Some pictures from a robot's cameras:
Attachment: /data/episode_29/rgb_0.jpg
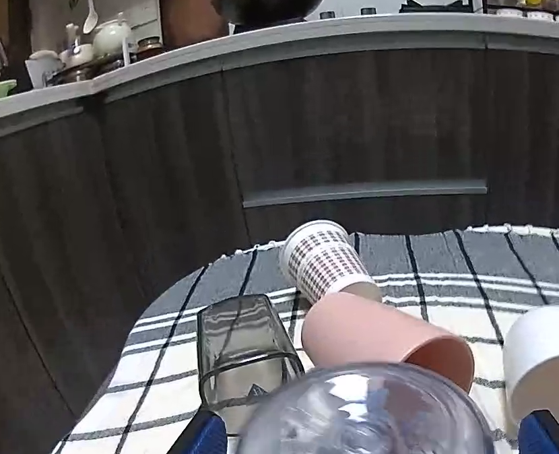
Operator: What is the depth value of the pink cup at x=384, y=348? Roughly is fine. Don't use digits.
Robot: Twenty centimetres.
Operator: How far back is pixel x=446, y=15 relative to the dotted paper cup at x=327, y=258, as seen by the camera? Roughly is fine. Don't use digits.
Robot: Forty-one centimetres.
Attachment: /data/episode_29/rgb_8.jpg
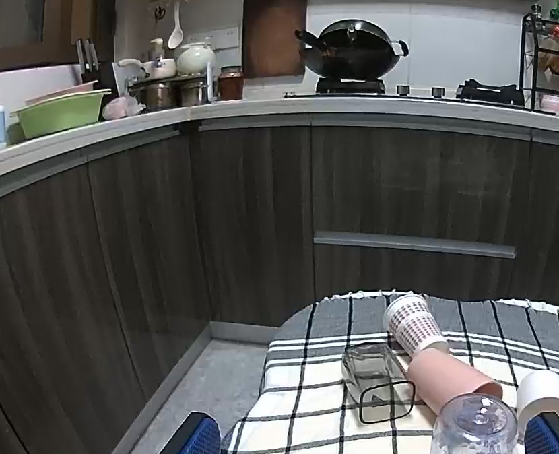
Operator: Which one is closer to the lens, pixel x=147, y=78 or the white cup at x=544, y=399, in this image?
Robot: The white cup at x=544, y=399.
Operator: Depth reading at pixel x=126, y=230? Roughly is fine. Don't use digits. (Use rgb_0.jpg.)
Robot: One hundred sixteen centimetres.
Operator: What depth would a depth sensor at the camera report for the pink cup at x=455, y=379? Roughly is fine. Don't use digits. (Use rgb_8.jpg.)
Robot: Forty centimetres.
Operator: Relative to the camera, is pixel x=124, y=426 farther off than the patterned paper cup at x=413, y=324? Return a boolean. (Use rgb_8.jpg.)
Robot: True
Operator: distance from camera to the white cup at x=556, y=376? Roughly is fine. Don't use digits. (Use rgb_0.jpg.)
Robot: Seventeen centimetres.
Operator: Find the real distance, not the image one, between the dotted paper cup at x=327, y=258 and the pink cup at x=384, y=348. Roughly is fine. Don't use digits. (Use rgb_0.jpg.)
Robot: Sixteen centimetres.
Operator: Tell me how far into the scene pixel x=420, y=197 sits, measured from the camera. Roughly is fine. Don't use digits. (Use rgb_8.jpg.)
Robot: One hundred ten centimetres.
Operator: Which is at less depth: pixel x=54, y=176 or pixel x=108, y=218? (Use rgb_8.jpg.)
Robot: Pixel x=54, y=176.
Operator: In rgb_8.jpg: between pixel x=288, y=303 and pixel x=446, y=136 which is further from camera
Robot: Pixel x=288, y=303.
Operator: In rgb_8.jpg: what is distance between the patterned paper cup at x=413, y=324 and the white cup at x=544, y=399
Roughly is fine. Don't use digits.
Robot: Twenty-two centimetres.
